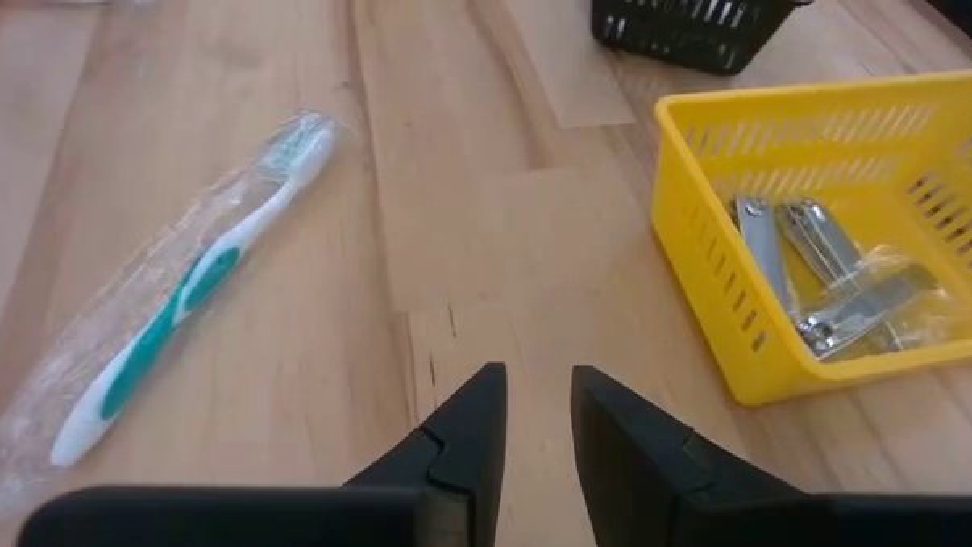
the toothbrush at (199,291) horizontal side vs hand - left
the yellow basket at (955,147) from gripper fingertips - 9.2 inches
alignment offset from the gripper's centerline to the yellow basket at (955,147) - 7.4 inches to the right, 1.4 inches up
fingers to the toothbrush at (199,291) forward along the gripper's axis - 3.2 inches
